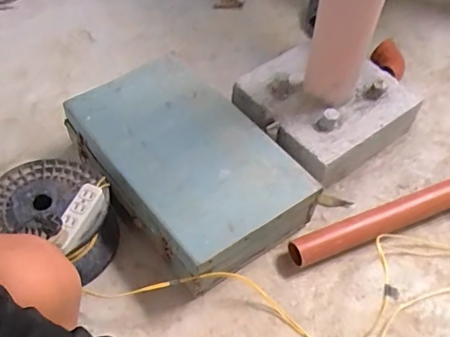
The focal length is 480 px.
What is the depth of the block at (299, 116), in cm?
110.0
